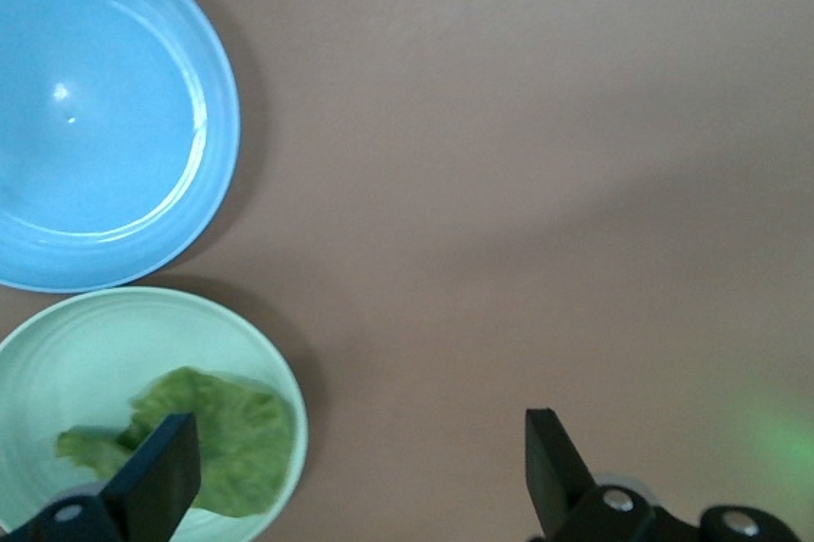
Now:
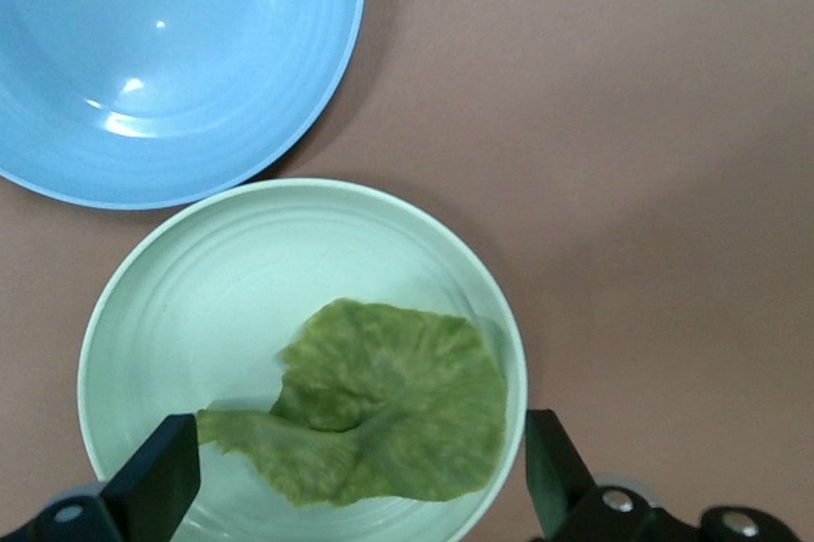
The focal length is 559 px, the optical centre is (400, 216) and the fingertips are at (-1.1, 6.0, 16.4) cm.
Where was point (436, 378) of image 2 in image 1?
[244, 433]
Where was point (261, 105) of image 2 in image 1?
[147, 225]
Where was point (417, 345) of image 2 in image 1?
[235, 408]
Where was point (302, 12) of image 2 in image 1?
[189, 164]
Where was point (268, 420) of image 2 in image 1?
[114, 447]
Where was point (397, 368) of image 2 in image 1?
[218, 421]
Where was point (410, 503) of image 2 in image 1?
[212, 516]
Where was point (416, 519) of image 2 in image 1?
[215, 528]
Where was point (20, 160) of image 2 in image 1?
out of view
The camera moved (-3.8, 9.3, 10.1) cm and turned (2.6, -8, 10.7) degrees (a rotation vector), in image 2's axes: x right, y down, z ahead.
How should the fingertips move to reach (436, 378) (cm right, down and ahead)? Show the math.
Same point in image 1: (244, 433)
Lens distortion: small
With the camera's turn undone = (244, 433) rotated by (-2.6, 8, -10.7) degrees = (367, 475)
Disparity in y = 475 − 378 = 97 px
Pixels from centre = 475 − 216 = 259 px
Depth = (focal length × move down − pixels from centre × move ahead) ÷ disparity = (559 × 9.3 − 259 × 10.1) ÷ 97 = (5198.7 − 2615.9) ÷ 97 = 2582.8 ÷ 97 = 26.6 cm
Right of the camera = (x − centre x) × depth ÷ focal length = (436 − 400) × 26.6 ÷ 559 = 1.7 cm
Down from the camera = (y − centre y) × depth ÷ focal length = (378 − 216) × 26.6 ÷ 559 = 7.7 cm
Offset = (right, down, depth) − fingertips = (1.7, 7.7, 26.6) − (-1.1, 6.0, 16.4) = (2.8, 1.7, 10.2) cm
Would the fingertips close on that exact spot? no
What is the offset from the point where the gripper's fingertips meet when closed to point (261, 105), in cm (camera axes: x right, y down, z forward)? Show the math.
Same point in image 1: (147, 225)
Lens distortion: small
With the camera's turn undone = (147, 225) rotated by (-2.6, 8, -10.7) degrees = (243, 287)
Disparity in y = 287 − 105 = 182 px
Pixels from centre = 287 − 216 = 71 px
Depth = (focal length × move down − pixels from centre × move ahead) ÷ disparity = (559 × 9.3 − 71 × 10.1) ÷ 182 = (5198.7 − 717.1) ÷ 182 = 4481.6 ÷ 182 = 24.6 cm
Right of the camera = (x − centre x) × depth ÷ focal length = (261 − 400) × 24.6 ÷ 559 = -6.1 cm
Down from the camera = (y − centre y) × depth ÷ focal length = (105 − 216) × 24.6 ÷ 559 = -4.9 cm
Offset = (right, down, depth) − fingertips = (-6.1, -4.9, 24.6) − (-1.1, 6.0, 16.4) = (-5.0, -10.9, 8.2) cm
Would the fingertips close on that exact spot? no
